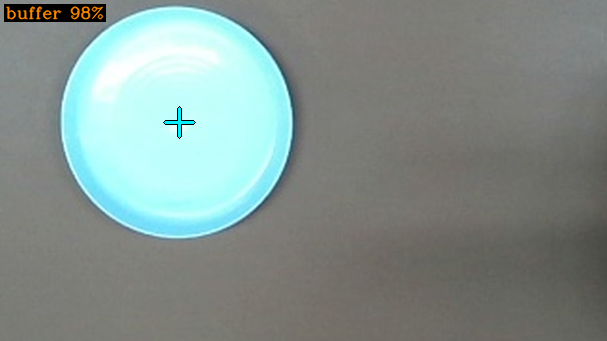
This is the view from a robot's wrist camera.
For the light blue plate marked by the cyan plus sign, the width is 18.7 cm.
